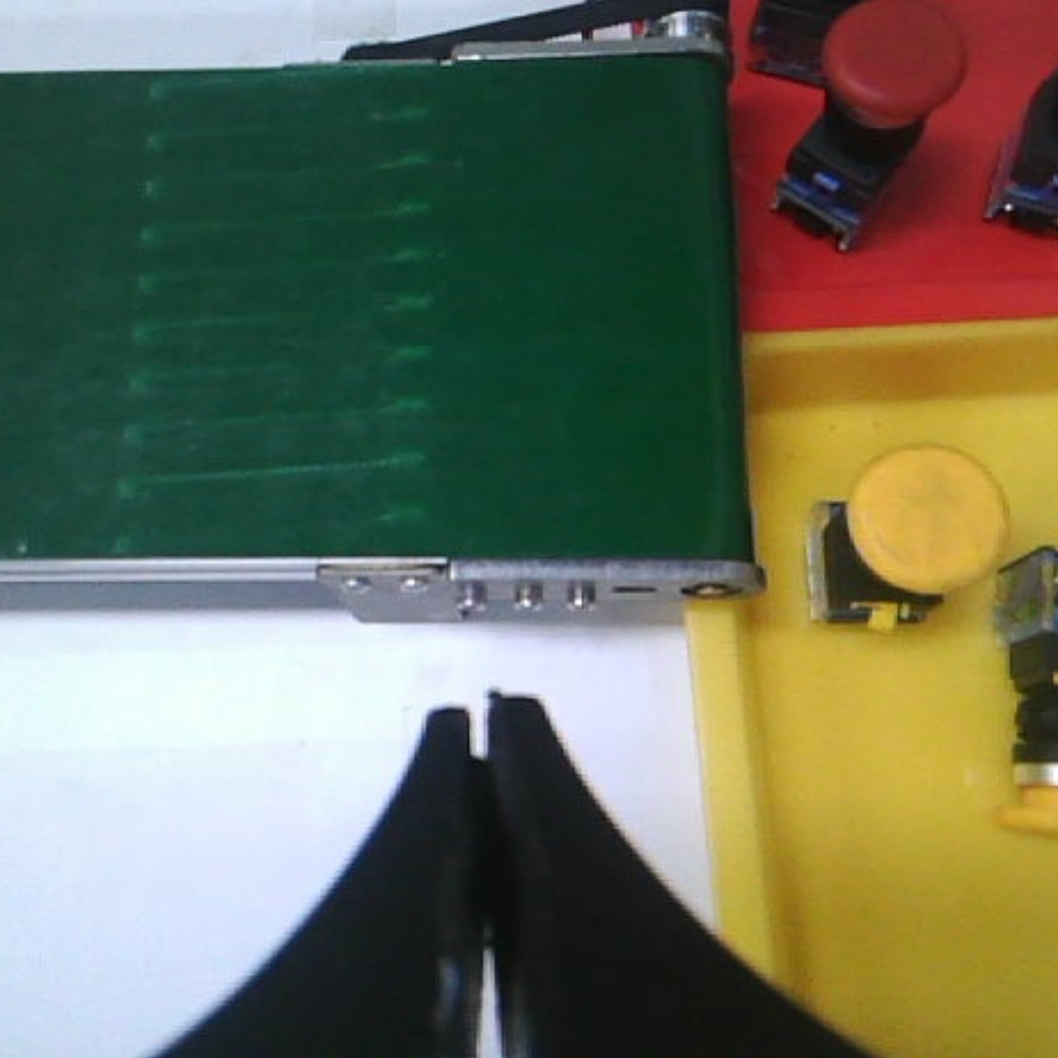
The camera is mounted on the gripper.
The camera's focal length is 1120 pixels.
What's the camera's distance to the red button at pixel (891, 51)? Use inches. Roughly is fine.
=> 12
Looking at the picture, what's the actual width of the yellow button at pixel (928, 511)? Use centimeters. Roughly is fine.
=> 4
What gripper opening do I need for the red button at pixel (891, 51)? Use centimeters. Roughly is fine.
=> 4
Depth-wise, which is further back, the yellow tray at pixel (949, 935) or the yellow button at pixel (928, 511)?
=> yellow tray
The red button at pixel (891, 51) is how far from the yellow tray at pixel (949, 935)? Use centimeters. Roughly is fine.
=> 24
